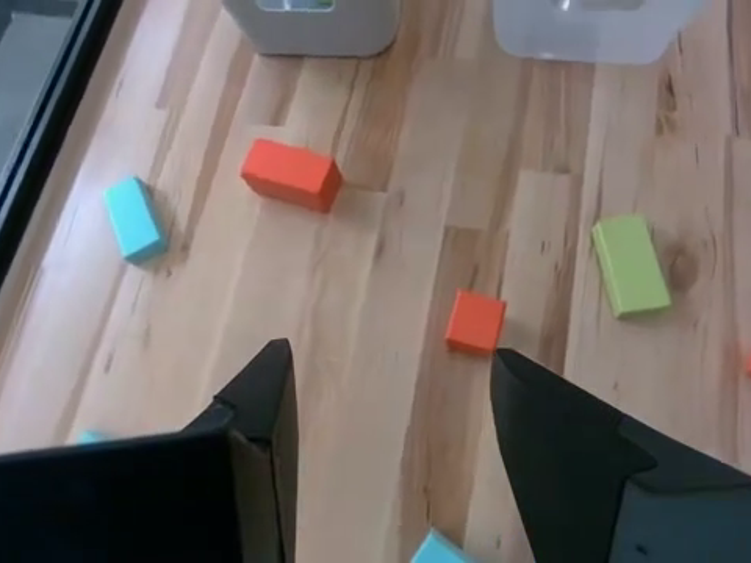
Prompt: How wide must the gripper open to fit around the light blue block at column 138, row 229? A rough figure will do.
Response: 3 cm

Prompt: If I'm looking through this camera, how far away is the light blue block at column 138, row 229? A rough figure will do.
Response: 36 cm

